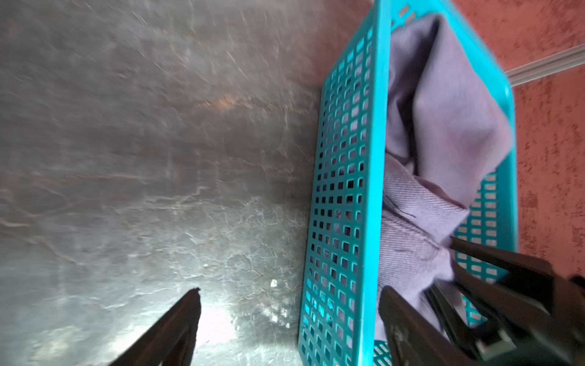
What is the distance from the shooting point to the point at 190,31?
0.17 m

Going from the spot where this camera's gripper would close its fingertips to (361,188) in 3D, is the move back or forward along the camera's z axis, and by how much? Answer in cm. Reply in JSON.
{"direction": "forward", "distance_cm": 3.9}

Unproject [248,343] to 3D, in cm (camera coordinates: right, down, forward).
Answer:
(-3.7, 13.3, 18.0)

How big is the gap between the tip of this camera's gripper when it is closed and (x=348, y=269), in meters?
0.06

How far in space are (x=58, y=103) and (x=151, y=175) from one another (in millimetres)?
64

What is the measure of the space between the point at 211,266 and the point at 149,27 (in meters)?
0.18

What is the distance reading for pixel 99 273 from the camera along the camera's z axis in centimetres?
13.3

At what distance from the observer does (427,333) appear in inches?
2.62

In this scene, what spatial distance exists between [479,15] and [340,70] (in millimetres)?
509

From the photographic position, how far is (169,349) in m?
0.07

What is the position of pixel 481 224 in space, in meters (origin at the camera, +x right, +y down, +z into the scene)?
(0.249, 0.052, 0.267)

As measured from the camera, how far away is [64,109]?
0.13 m

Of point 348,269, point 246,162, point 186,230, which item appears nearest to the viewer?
point 348,269

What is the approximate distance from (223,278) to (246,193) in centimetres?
6.9

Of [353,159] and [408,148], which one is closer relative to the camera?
[353,159]

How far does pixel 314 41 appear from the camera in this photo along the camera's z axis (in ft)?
0.77

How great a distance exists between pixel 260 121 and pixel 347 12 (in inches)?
7.64

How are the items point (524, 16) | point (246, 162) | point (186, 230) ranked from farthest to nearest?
point (524, 16)
point (246, 162)
point (186, 230)

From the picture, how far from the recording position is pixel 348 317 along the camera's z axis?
130 mm

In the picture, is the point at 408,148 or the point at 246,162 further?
the point at 408,148

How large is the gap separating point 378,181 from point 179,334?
0.12 m

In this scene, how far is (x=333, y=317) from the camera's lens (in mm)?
147

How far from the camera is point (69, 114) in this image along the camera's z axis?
13.0 cm

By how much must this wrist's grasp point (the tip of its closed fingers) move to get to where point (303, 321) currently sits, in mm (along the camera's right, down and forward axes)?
(14, 73, 100)

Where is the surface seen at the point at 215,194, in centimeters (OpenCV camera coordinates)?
(-6.3, 1.0, 17.2)

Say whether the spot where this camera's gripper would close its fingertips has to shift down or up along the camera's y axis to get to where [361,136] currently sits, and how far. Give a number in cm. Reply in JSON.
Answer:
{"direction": "up", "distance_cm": 8.0}

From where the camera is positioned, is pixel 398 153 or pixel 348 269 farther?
pixel 398 153
